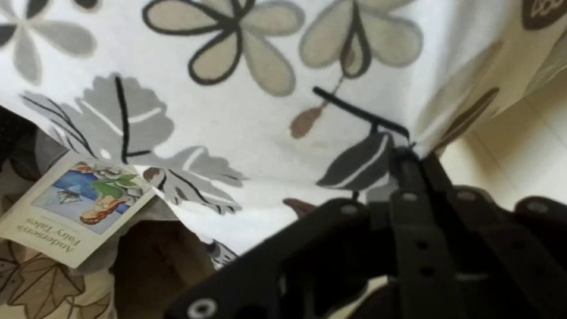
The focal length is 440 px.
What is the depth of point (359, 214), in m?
0.117
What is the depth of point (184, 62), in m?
0.151
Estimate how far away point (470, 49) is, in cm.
14.0
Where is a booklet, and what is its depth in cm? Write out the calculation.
Position in the image: (79, 205)
Endpoints: (39, 179), (106, 245)
Size in the image = √((106 - 39)² + (245 - 179)²) = 94 px
True size ≈ 14.1 cm
Depth = focal length × true size / size in the image = 440 × 14.1 / 94 = 66.0 cm
